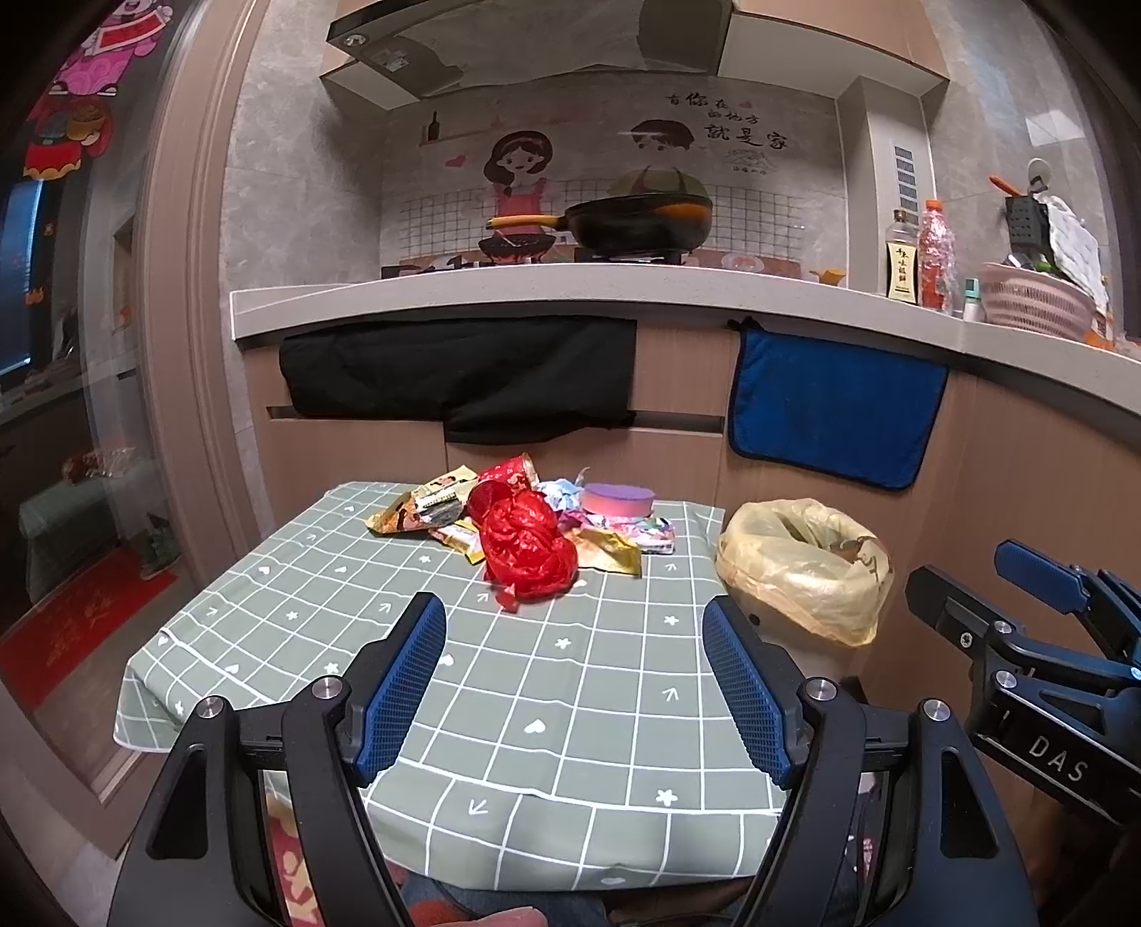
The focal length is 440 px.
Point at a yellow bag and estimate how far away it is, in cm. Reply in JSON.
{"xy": [802, 571], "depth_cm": 43.1}
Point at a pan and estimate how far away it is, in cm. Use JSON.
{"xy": [635, 222], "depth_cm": 69.7}
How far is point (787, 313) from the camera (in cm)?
51.4
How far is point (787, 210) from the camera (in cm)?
90.8
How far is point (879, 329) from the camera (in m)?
0.489
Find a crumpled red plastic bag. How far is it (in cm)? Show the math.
Pixel: (525, 546)
Edge pixels: (504, 498), (544, 597)
Apparent size = √((544 - 504)² + (597 - 498)²) = 107 px
Physical size ≈ 10.8 cm
Depth = focal length × physical size / apparent size = 440 × 10.8 / 107 = 44.4 cm
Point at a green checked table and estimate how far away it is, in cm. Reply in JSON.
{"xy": [498, 685], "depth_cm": 32.4}
